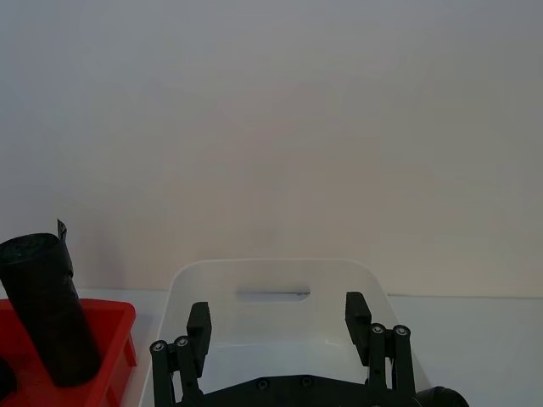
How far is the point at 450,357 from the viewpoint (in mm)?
382

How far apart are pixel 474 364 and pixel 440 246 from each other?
0.136 meters

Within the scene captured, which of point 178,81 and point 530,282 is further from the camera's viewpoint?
point 530,282

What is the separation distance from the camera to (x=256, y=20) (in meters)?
0.284

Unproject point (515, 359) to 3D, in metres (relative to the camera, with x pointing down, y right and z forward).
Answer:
(0.179, 0.284, 0.382)

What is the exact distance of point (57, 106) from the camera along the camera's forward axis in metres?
0.321

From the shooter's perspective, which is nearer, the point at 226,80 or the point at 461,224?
the point at 226,80

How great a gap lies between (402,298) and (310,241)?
0.163m

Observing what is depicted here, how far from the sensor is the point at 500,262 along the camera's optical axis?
43.0cm

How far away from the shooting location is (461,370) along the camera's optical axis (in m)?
0.369

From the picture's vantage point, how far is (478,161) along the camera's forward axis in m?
0.354

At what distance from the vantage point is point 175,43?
0.962ft

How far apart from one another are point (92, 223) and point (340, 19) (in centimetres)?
34.4

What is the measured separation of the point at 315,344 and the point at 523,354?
0.804 ft

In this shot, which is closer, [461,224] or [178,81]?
[178,81]

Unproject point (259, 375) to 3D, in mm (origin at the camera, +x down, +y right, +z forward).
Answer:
(180, -11, 349)

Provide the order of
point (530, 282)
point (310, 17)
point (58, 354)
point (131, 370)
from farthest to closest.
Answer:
1. point (530, 282)
2. point (131, 370)
3. point (58, 354)
4. point (310, 17)

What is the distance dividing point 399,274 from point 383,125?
21.0 centimetres

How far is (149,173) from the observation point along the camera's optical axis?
0.361m

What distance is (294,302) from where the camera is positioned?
1.206 ft

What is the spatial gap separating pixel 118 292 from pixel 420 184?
405mm

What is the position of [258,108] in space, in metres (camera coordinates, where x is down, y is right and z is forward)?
(-0.093, -0.011, 0.325)

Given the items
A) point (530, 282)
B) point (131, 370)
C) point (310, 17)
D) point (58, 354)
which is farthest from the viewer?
point (530, 282)
